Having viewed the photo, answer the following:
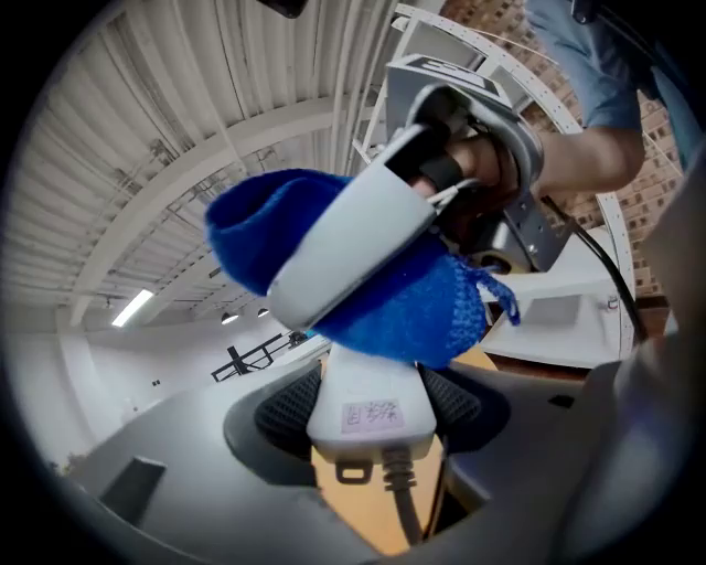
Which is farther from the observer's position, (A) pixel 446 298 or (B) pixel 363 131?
(B) pixel 363 131

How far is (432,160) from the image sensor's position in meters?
0.063

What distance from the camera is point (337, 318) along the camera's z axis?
3.10 inches

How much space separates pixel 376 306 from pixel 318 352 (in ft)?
4.549

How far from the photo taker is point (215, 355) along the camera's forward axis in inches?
132.69

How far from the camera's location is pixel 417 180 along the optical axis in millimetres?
63

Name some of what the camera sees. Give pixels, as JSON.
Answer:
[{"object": "cord", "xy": [399, 507]}]

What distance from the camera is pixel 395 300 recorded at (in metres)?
0.079

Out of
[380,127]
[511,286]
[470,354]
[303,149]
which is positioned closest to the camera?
[470,354]

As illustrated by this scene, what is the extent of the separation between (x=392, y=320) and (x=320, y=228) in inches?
2.08

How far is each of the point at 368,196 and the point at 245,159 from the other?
234.9 cm

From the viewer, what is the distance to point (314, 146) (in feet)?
6.031

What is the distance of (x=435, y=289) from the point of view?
77 mm

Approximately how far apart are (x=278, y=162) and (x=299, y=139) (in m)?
0.410

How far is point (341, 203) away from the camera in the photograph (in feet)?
0.196

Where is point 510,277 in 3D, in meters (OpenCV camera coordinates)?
(0.879, -0.005, 0.804)

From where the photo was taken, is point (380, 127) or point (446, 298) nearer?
point (446, 298)

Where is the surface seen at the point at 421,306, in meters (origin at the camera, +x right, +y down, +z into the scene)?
(0.028, 0.013, 0.077)
